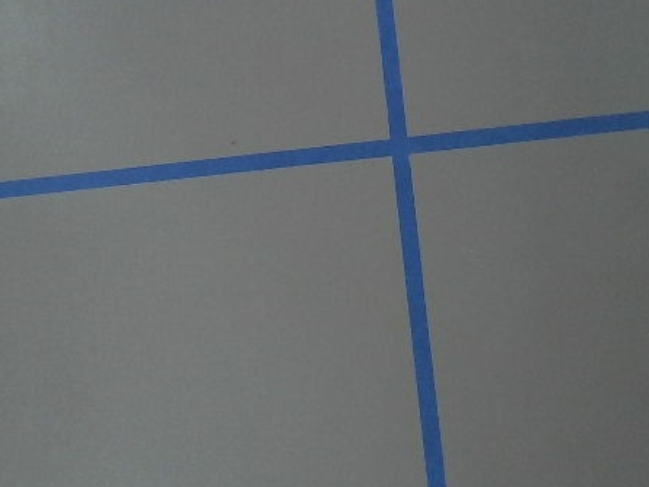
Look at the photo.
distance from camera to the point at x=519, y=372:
0.385 meters
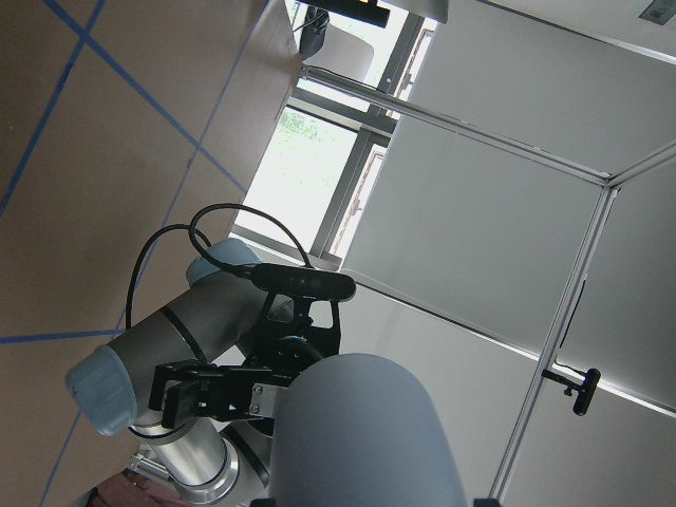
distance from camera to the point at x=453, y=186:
2.569 meters
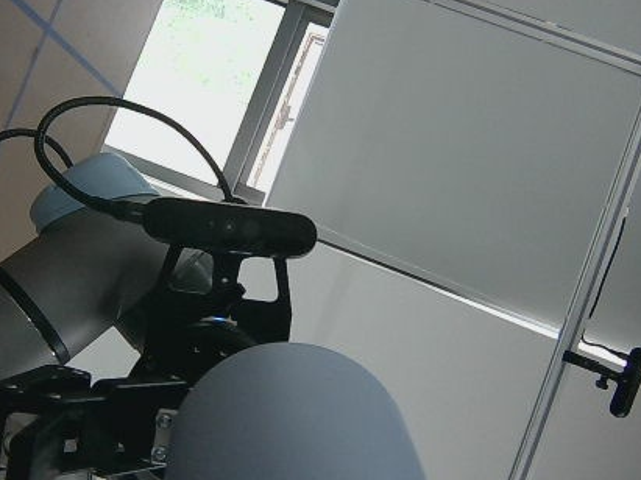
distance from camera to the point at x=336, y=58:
2.573 meters
